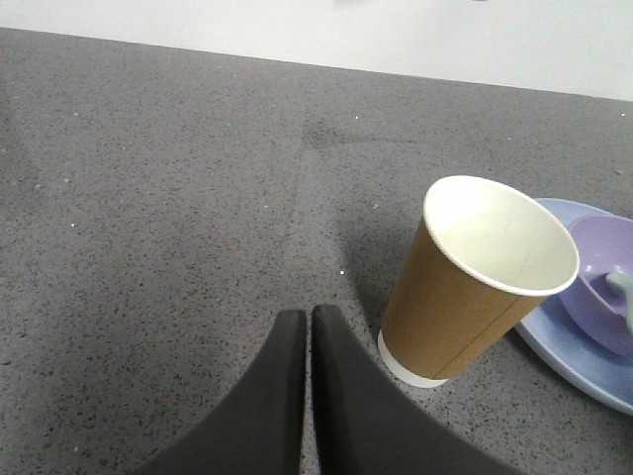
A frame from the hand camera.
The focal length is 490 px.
The camera sees the spot at pixel (x=305, y=452) at a depth of 11 inches.
The scene depth at the spot at pixel (x=214, y=431) is 3 inches.
Measured from the camera, the spot at pixel (x=499, y=140) sits behind the spot at pixel (x=163, y=347) by 11 inches.
The spot at pixel (x=250, y=244) has a depth from the camera of 16 inches.
